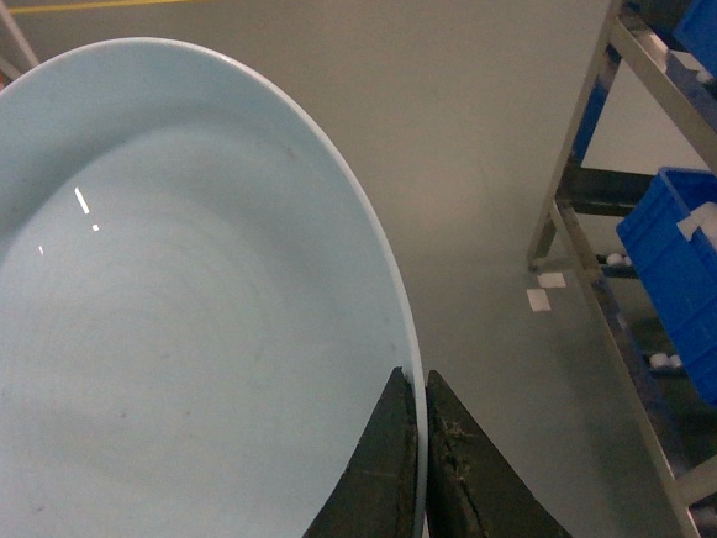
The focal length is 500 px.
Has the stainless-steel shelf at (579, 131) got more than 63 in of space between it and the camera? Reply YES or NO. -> NO
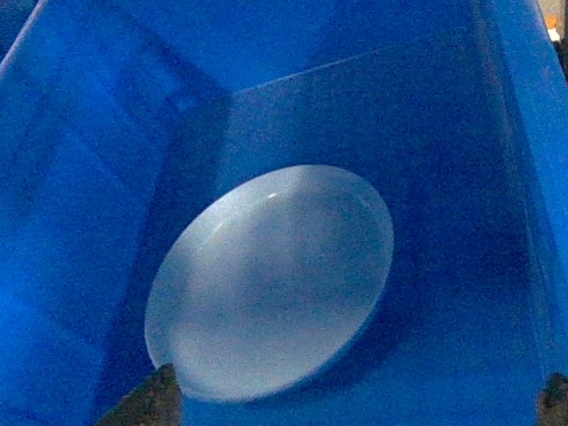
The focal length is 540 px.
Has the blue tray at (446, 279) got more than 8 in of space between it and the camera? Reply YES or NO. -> YES
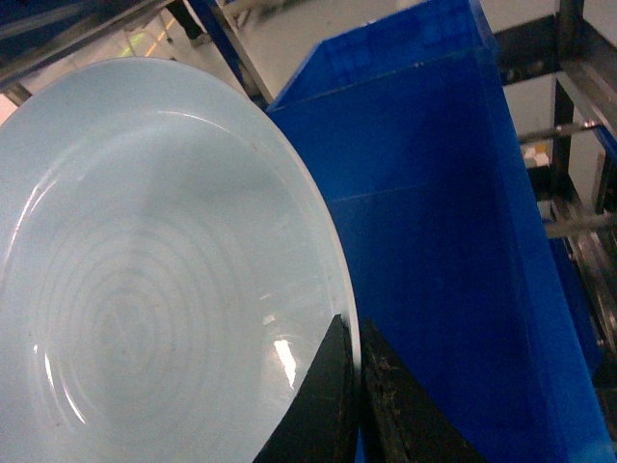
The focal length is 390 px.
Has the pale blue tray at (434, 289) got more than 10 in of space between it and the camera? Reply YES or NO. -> YES
